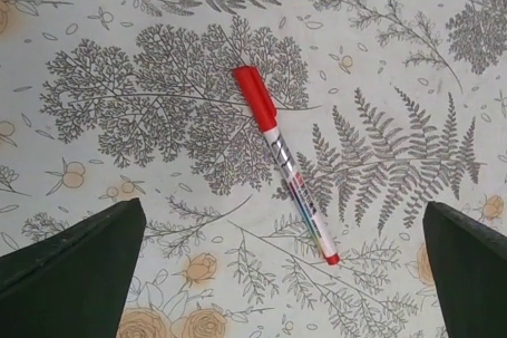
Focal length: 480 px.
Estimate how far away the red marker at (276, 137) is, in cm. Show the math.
True size ≈ 13.9 cm
Edge pixels: (243, 67), (337, 262)
Size in the image = √((337 − 243)² + (262 − 67)²) = 216 px
Depth = focal length × true size / size in the image = 480 × 13.9 / 216 = 30.9 cm
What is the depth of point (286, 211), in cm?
31.1
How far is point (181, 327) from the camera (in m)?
0.297
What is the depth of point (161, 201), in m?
0.286
